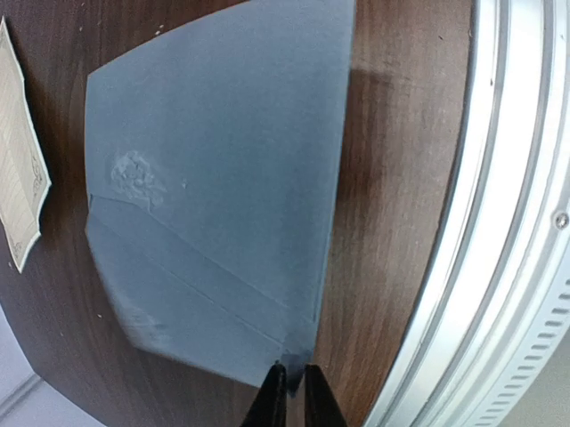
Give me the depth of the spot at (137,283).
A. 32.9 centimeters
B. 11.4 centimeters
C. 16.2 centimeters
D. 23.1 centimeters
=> D.
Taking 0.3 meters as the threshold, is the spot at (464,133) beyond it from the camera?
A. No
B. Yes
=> A.
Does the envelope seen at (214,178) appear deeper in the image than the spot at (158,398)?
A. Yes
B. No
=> B.
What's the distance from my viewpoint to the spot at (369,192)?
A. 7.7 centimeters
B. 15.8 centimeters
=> B.
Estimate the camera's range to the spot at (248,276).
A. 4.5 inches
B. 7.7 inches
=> B.
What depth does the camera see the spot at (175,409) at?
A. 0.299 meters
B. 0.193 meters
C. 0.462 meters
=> A.
